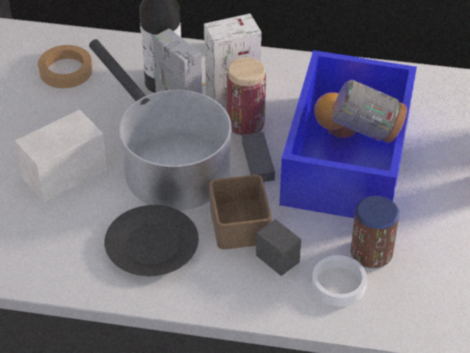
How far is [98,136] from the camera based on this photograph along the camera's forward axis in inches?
78.42

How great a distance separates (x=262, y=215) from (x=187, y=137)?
9.65 inches

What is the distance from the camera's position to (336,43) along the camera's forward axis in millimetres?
2659

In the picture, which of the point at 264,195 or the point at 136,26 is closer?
the point at 264,195

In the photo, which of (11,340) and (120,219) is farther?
(11,340)

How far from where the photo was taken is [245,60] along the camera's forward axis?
206.4 cm

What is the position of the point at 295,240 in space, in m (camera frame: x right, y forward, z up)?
(0.102, 1.865, -0.107)

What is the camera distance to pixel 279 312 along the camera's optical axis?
183.5cm

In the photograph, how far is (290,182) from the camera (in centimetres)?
195.4

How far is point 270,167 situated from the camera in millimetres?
2038

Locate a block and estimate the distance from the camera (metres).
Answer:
(258, 156), 2.058 metres

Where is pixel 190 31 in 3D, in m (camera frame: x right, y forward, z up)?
(-0.109, 2.708, 0.355)

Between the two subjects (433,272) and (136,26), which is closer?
(433,272)

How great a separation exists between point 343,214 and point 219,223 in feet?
0.79

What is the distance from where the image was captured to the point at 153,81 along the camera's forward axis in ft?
7.19

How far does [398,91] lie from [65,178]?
0.65 meters

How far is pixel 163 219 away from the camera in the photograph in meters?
1.97

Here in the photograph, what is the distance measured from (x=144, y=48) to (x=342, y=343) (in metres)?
0.72
